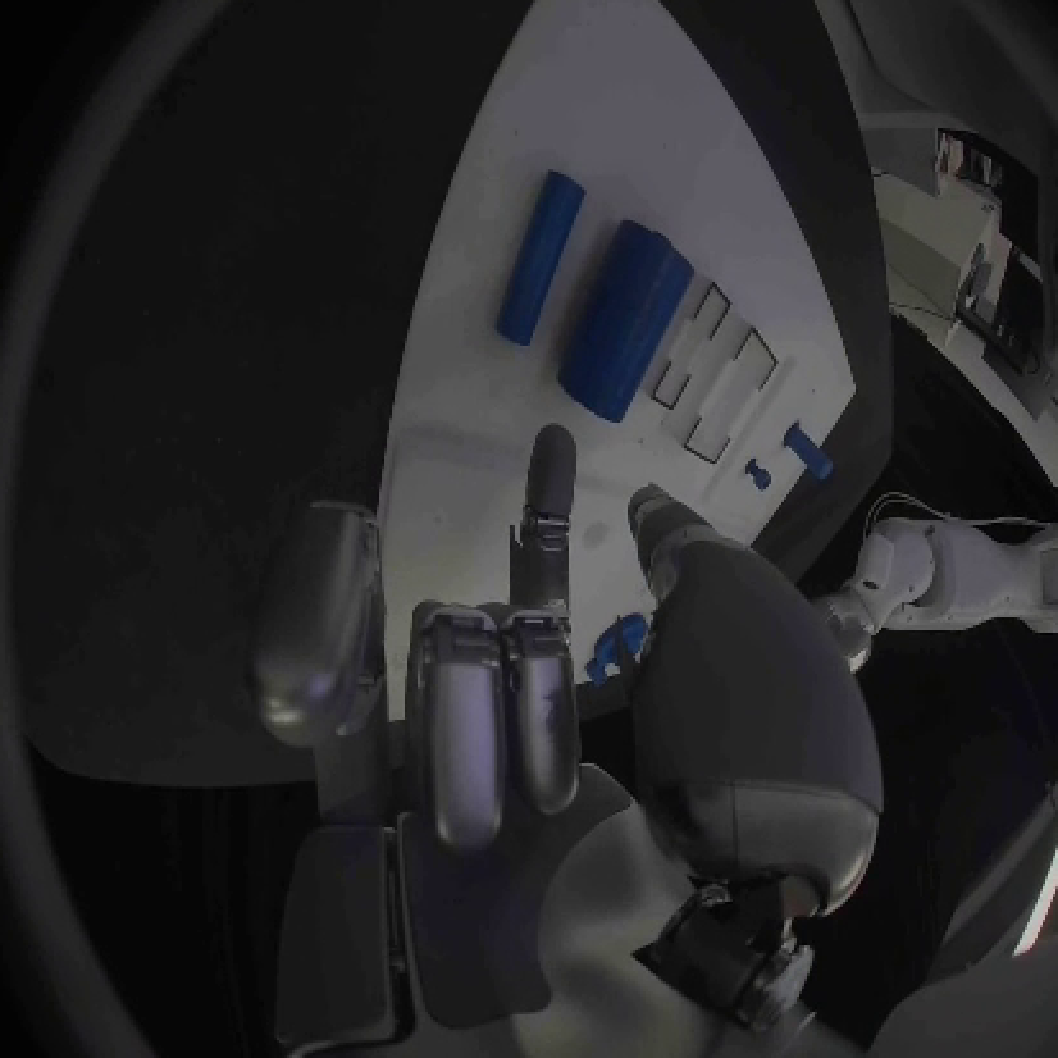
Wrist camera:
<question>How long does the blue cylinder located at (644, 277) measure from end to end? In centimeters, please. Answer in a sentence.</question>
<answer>Tip to tip, the blue cylinder located at (644, 277) measures about 6.0 cm.</answer>
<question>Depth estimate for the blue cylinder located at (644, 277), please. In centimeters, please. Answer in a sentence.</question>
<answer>The blue cylinder located at (644, 277) sits 10.6 cm from the camera.</answer>
